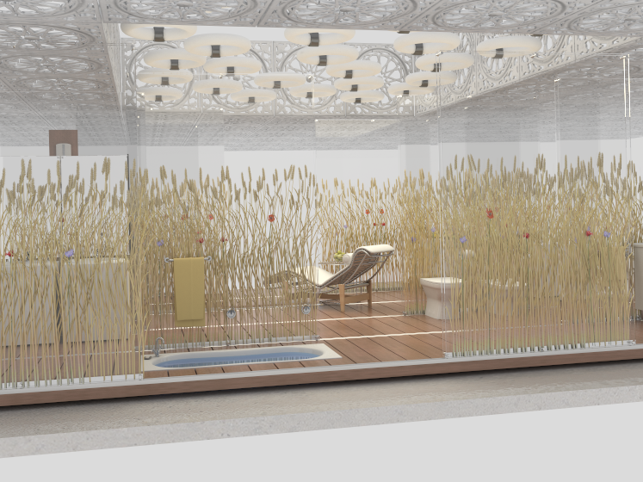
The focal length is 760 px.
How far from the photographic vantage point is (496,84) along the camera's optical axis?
6513mm

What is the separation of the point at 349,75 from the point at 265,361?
4.75 metres

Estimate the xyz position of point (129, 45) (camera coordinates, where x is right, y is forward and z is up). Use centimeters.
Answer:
(-148, 581, 151)

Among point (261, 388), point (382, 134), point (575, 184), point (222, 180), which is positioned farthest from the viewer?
point (382, 134)

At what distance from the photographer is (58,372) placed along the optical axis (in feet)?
19.0

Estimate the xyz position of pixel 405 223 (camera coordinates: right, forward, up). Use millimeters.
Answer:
(993, 9013, 210)

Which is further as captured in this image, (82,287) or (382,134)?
(382,134)

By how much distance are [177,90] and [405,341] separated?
10.6ft

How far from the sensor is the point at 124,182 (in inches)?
230

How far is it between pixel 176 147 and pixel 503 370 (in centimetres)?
360

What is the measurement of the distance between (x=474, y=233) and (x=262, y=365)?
83.1 inches

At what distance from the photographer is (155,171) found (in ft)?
23.3

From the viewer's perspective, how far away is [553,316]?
6.72 meters

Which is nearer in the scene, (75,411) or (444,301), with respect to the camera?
(75,411)

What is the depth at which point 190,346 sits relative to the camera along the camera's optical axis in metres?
7.25

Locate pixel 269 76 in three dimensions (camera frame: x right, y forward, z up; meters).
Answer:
(-0.50, 7.32, 1.60)

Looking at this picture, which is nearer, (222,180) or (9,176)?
(9,176)

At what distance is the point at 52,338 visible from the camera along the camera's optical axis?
5.77 meters

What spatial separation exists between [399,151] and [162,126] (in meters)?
3.10

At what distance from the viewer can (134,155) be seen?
5.85 m

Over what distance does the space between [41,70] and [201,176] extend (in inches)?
76.4

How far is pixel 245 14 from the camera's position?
18.8ft

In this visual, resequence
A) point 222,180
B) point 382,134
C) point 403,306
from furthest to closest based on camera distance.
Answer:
1. point 382,134
2. point 403,306
3. point 222,180
